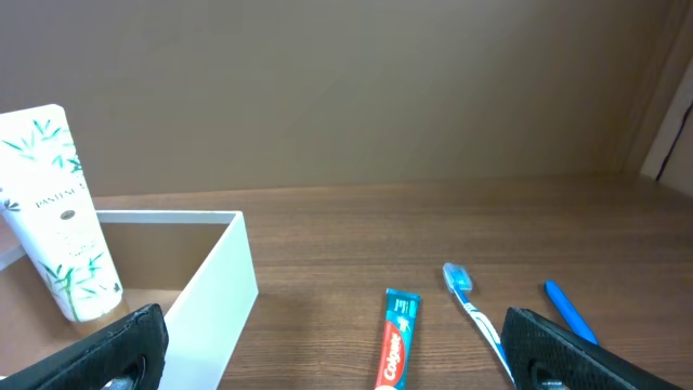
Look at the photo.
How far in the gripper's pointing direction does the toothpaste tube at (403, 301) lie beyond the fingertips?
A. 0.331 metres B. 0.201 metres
B
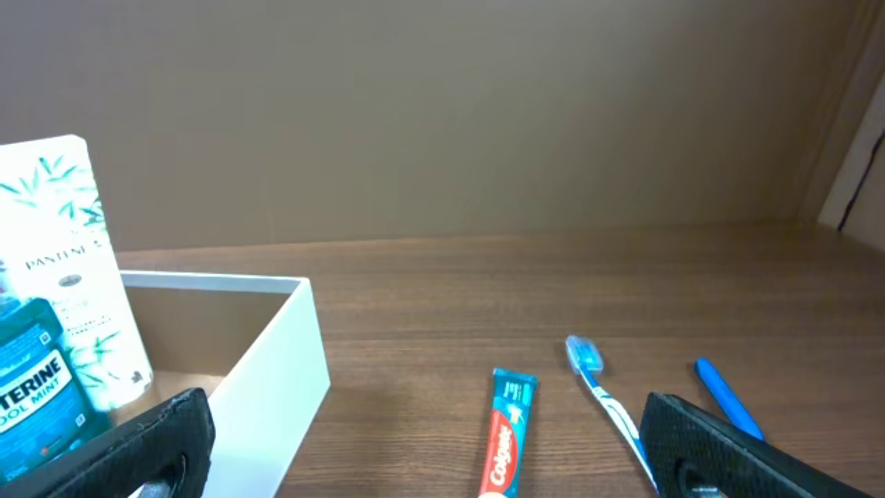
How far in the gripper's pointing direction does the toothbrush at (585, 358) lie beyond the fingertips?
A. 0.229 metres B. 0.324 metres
A
